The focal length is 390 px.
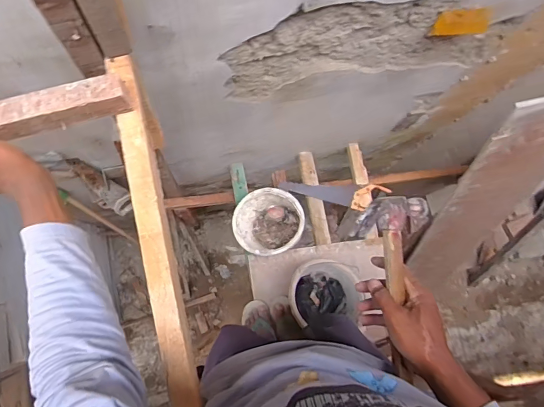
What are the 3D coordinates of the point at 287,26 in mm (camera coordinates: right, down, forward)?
(24, -345, 781)

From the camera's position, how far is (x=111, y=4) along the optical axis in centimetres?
44.4

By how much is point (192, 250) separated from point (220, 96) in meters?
1.600

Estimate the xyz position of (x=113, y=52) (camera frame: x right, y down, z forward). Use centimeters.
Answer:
(-22.5, -21.5, 52.9)

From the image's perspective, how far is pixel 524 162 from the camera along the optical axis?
1.284 metres

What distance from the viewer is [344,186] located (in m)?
1.660

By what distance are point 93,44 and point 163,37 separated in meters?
0.216

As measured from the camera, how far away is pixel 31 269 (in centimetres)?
40.5

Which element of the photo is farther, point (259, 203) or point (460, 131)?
point (460, 131)

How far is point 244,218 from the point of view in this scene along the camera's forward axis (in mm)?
1457

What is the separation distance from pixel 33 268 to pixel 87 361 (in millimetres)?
125

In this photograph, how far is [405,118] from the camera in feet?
4.751

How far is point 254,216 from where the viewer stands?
1.483 m

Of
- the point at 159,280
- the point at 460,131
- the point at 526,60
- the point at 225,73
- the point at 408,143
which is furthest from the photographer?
the point at 408,143

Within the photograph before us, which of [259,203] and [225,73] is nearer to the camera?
[225,73]

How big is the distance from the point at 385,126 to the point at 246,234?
637 mm

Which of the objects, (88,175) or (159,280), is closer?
(159,280)

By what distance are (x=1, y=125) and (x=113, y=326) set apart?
0.989 feet

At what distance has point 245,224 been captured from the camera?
4.768ft

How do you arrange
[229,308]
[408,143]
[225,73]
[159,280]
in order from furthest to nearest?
[229,308] → [408,143] → [225,73] → [159,280]

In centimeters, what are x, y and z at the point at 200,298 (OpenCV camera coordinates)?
(-47.7, 62.3, 249.3)

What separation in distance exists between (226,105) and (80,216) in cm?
93.1

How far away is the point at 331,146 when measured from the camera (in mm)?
1610
